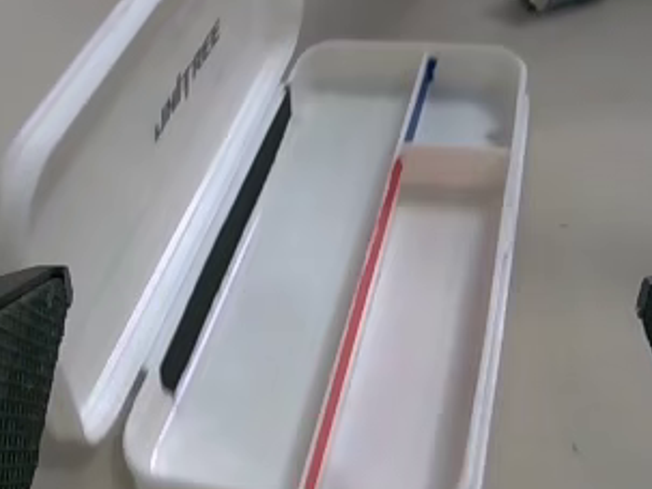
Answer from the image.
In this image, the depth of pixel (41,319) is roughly 94 mm.
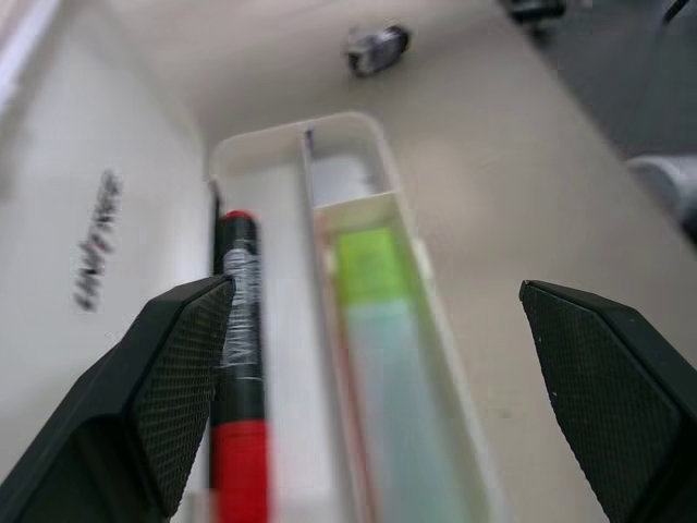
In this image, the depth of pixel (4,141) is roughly 95 mm.
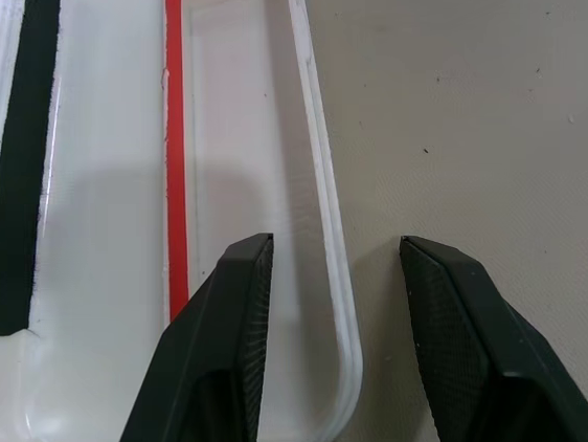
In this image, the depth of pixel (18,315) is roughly 107 mm.
